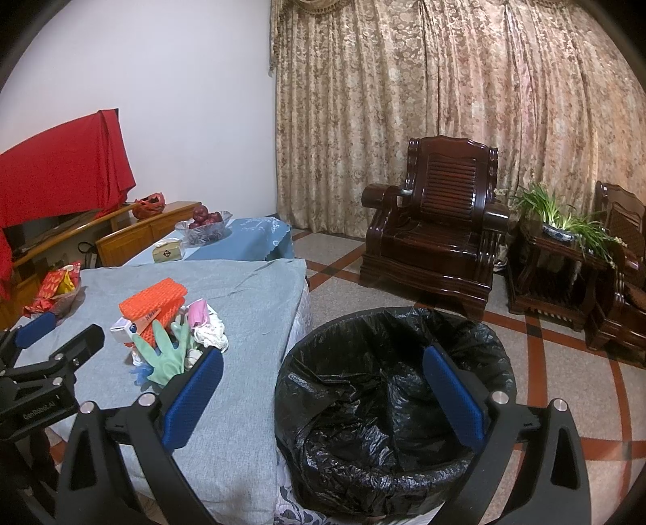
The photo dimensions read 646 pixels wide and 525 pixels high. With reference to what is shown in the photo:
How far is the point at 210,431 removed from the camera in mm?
255

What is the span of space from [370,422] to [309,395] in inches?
5.01

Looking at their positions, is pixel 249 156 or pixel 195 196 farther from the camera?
pixel 249 156

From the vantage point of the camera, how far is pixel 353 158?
7.016ft

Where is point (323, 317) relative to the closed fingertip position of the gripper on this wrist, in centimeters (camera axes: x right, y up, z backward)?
(0.2, -18.5, -118.3)

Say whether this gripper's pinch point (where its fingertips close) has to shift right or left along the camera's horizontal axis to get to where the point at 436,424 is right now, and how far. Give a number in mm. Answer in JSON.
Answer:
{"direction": "right", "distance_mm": 181}

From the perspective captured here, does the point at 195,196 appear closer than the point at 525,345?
No

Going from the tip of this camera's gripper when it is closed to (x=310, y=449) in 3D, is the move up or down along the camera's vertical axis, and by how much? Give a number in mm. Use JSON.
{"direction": "down", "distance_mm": 141}

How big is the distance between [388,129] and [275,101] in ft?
4.71

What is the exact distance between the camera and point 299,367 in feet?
1.11

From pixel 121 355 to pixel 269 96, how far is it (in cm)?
288.8

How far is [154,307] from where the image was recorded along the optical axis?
353 mm

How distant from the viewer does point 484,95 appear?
1207 millimetres

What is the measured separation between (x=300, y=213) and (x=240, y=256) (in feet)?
6.41

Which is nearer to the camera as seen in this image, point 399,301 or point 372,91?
point 399,301

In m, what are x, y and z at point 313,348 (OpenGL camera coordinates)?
(-0.015, -0.117, -0.391)

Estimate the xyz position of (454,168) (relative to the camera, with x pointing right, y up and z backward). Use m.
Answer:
(0.955, 0.780, -1.510)

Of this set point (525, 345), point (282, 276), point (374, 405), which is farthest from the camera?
point (525, 345)

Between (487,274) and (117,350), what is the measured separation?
1.47m

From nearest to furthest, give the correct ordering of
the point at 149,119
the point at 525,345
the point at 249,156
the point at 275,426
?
the point at 275,426, the point at 525,345, the point at 149,119, the point at 249,156

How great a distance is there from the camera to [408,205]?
1721 mm

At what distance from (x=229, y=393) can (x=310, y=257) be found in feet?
5.64

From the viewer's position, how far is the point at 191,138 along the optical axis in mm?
1698

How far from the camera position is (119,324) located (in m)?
0.32

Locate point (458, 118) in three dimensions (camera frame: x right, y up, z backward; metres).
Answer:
(1.032, 1.193, -1.398)

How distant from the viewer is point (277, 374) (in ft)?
1.06

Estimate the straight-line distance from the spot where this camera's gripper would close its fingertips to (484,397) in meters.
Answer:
0.08
